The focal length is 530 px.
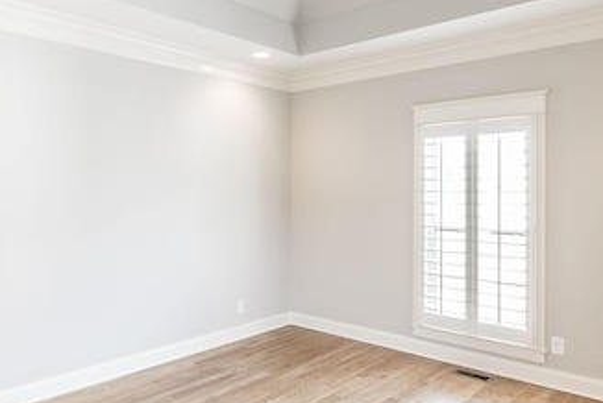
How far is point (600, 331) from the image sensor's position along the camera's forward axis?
3.88 metres

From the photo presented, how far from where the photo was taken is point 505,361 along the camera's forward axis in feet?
14.0

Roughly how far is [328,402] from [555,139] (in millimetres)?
2513

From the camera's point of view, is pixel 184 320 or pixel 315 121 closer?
pixel 184 320

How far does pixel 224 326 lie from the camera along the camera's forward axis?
4.97 m

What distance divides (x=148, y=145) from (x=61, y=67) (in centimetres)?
91

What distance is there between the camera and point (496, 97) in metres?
4.22

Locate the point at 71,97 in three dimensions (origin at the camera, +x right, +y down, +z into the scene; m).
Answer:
(-1.70, -0.77, 3.72)

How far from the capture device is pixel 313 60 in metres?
4.96

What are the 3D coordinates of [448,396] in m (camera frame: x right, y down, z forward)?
(1.02, 1.37, 3.86)

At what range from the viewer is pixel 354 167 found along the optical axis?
5.15 metres

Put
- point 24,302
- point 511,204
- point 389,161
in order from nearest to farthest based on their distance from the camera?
point 24,302, point 511,204, point 389,161

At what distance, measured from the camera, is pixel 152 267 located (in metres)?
4.34

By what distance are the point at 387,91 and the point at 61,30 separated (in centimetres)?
282

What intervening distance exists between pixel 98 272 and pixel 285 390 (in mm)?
1657

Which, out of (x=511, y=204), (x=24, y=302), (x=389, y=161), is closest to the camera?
(x=24, y=302)

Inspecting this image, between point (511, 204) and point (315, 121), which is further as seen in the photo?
point (315, 121)

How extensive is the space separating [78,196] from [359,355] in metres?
2.72

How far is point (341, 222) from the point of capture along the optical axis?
527cm

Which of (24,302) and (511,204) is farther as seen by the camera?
(511,204)

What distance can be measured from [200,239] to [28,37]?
2174 mm

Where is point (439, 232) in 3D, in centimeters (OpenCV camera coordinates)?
(115, 25, 454)

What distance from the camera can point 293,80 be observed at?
556 centimetres
